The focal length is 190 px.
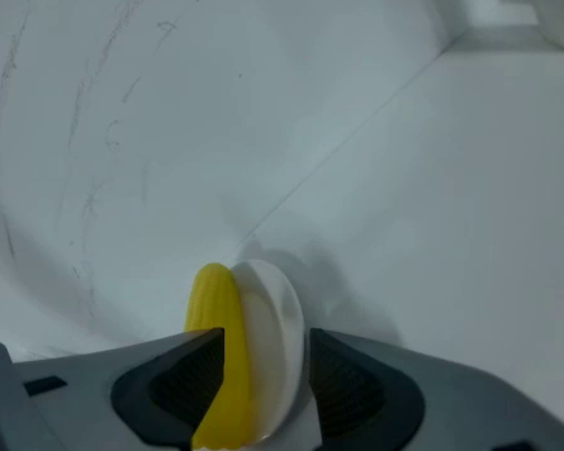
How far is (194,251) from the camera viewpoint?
0.220 m

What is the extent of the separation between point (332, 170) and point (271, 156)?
0.187 ft

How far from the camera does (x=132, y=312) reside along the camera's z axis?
28.1 cm

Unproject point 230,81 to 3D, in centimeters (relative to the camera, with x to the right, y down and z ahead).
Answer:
(-3.7, -11.0, 12.3)

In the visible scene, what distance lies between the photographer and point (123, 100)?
0.349ft

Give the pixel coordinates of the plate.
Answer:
(276, 295)

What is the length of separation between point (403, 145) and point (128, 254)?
1.025 ft

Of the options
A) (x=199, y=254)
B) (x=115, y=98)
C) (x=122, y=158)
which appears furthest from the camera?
(x=199, y=254)

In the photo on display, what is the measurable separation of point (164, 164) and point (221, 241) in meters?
0.108

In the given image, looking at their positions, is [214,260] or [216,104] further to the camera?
[214,260]

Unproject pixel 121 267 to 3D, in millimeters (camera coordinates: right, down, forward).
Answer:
(-222, 57, 209)

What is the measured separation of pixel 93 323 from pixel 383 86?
0.650m

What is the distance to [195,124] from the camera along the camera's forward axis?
137 millimetres

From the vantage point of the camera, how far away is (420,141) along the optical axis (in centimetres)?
12.3

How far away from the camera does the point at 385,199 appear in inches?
4.98

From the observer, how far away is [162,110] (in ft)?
0.401

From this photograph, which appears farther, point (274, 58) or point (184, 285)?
point (184, 285)

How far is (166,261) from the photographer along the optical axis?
0.722 feet
